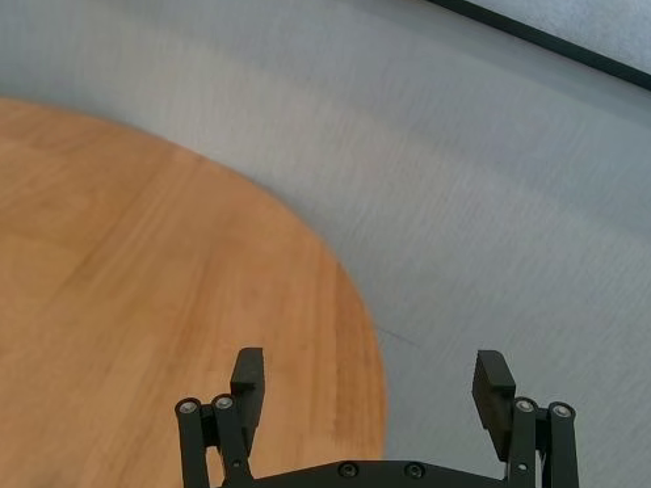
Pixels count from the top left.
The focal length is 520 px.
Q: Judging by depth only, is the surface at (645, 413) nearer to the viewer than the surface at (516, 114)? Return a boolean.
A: False
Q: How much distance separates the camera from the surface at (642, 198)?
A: 48.4 cm.
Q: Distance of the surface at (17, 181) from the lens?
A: 43.9 cm.
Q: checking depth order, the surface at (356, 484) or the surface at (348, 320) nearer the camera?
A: The surface at (356, 484).
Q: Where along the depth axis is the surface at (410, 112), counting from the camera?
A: 51.2 cm.
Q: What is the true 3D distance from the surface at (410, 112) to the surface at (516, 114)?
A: 10.1 cm.
